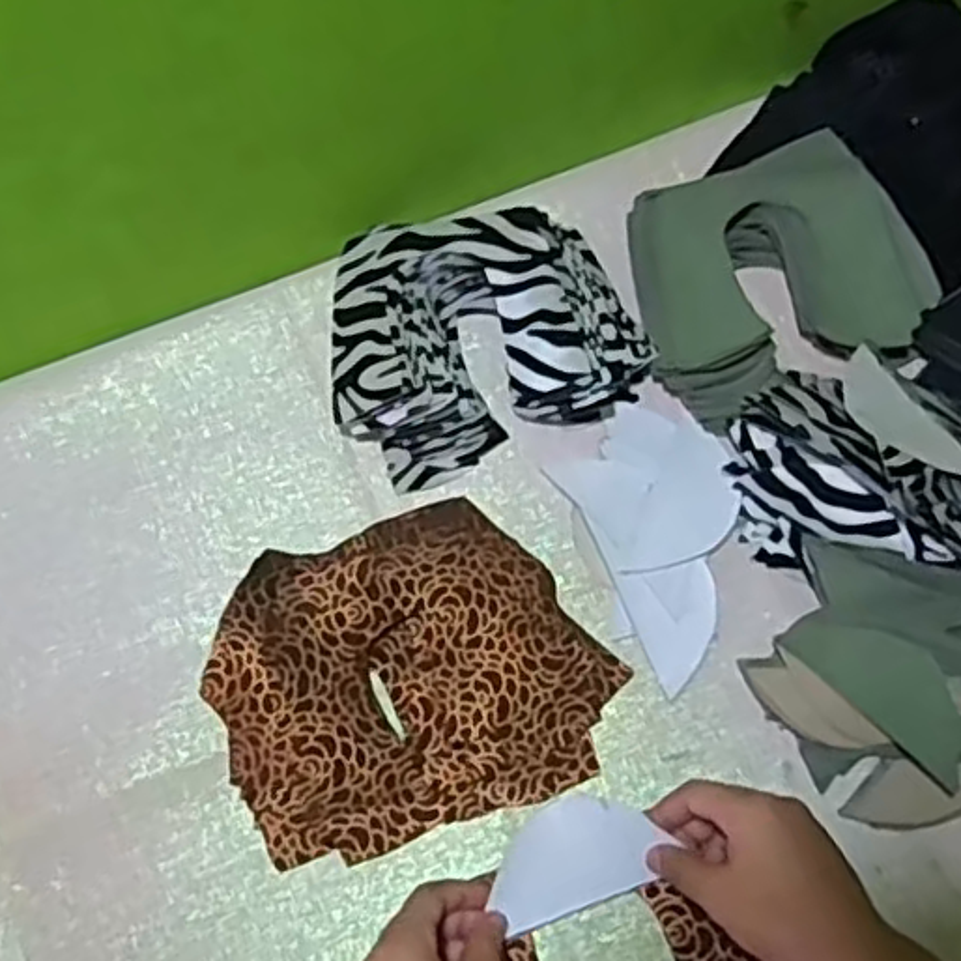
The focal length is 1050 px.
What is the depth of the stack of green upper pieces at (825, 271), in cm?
63.4
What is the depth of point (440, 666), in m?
0.548
